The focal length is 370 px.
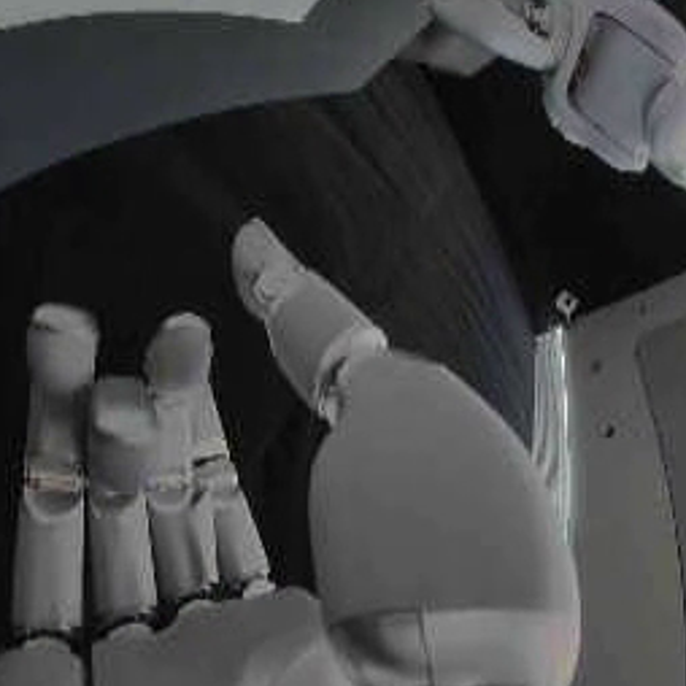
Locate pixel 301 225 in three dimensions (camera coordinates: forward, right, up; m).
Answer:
(1.080, -0.120, 0.287)

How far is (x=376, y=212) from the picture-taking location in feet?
4.746

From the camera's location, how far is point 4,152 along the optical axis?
0.161 meters

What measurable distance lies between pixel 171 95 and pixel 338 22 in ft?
0.793

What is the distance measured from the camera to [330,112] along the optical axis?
1322mm

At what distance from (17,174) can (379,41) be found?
57.8 cm

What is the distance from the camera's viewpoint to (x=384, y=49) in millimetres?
623

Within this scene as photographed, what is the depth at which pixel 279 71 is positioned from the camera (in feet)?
1.369

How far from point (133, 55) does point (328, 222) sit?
3.268 ft

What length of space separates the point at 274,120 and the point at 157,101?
0.890m

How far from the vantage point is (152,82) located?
0.815ft

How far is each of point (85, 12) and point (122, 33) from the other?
4.5 cm

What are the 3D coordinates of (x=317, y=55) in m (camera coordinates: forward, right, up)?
(0.453, -0.024, 0.323)

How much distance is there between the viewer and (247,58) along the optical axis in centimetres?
33.4

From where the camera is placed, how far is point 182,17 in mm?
213

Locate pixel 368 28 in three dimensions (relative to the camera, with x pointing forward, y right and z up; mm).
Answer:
(483, 53, 382)

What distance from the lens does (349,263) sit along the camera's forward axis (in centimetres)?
124.2
